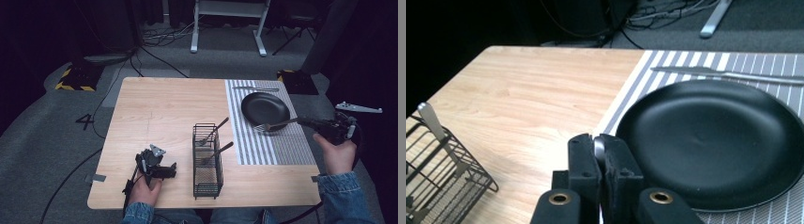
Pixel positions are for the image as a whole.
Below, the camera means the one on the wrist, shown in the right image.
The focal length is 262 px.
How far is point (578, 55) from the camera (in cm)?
59.5
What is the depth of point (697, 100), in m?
0.39
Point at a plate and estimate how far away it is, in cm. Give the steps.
Location: (715, 143)
Edge pixels: (644, 96), (790, 188)
Size in the image = √((790 - 644)² + (188 - 96)²) = 173 px
True size ≈ 20.9 cm
Distance = focal length × true size / size in the image = 262 × 20.9 / 173 = 31.7 cm
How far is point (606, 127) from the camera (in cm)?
42.0
